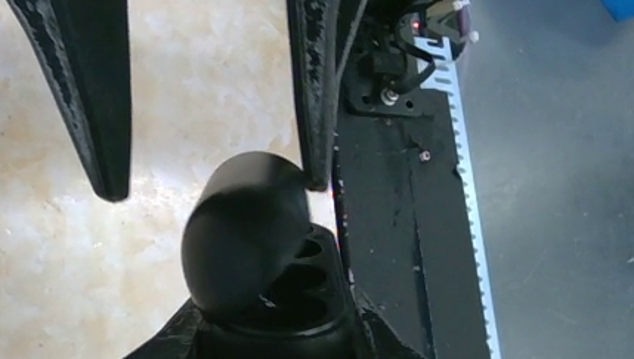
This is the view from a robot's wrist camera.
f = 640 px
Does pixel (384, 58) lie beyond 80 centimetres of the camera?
no
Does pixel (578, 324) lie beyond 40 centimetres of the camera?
yes
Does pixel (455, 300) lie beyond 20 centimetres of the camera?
yes
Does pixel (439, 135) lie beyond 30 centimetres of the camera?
yes
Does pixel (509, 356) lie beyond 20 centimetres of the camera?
yes
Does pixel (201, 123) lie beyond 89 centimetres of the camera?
no
